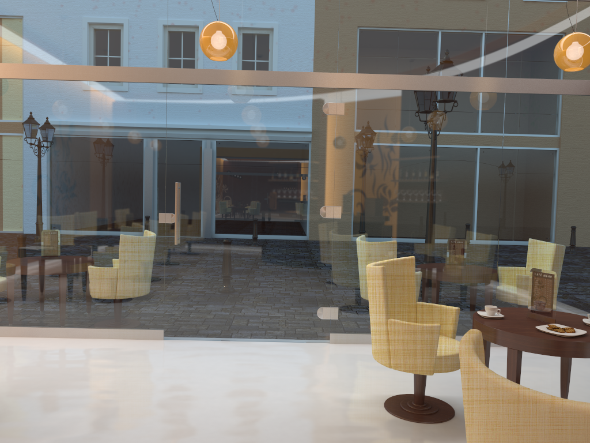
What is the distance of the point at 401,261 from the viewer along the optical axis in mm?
3847

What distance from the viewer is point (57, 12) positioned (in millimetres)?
4862

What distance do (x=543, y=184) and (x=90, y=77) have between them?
14.8ft

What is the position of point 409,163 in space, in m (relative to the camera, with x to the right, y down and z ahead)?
(1.12, -0.57, 4.99)

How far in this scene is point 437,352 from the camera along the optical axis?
3.31 metres

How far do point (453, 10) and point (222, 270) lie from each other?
3.36m

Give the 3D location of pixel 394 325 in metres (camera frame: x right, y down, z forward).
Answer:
(0.63, 0.66, 3.25)

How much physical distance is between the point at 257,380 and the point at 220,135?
2320 millimetres

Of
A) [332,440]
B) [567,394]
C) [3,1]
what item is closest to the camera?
[332,440]

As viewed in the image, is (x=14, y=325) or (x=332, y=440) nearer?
(x=332, y=440)

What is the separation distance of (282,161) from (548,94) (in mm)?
2678

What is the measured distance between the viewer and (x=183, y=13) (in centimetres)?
488

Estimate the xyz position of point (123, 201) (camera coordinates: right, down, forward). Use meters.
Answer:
(-1.66, -0.19, 4.96)

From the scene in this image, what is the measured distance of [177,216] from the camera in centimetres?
492

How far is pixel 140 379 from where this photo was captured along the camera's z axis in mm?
3969

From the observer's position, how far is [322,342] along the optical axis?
5.07 m

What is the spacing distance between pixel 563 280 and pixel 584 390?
1383 mm

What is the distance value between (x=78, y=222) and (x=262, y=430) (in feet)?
9.58

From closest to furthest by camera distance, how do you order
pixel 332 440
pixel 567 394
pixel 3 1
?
pixel 332 440
pixel 567 394
pixel 3 1

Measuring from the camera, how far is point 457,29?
4.93 metres

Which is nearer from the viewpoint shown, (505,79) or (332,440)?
(332,440)

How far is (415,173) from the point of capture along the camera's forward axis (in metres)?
4.99

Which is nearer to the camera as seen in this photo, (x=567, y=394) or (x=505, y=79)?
(x=567, y=394)
